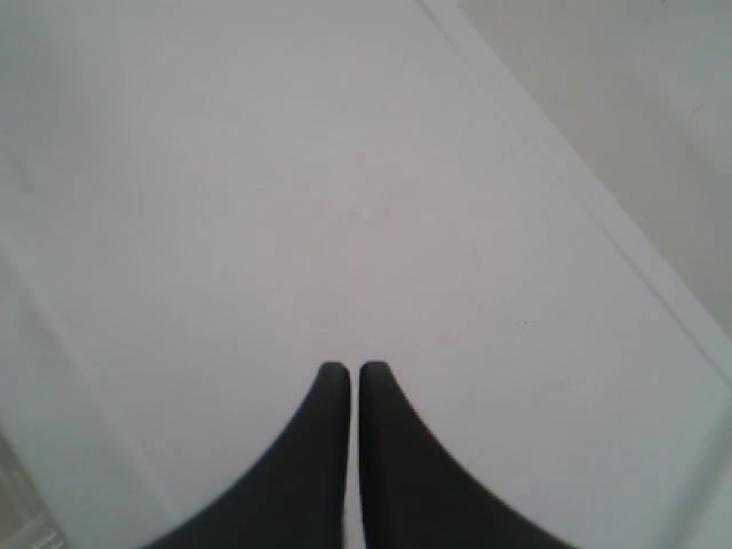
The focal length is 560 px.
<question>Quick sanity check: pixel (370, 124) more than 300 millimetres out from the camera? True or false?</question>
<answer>False</answer>
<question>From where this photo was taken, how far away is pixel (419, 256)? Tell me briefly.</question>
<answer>Around 204 millimetres.</answer>
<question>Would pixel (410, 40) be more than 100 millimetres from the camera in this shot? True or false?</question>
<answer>True</answer>
